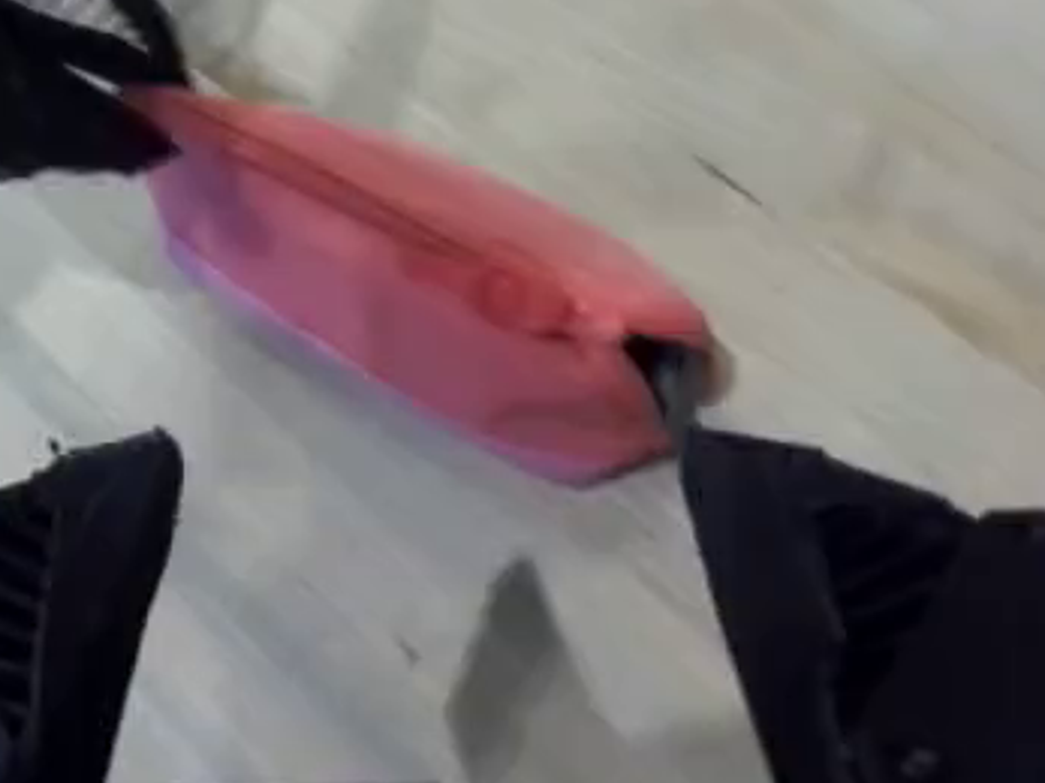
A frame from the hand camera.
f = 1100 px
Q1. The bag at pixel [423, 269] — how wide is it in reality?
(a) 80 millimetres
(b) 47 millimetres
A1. (a)

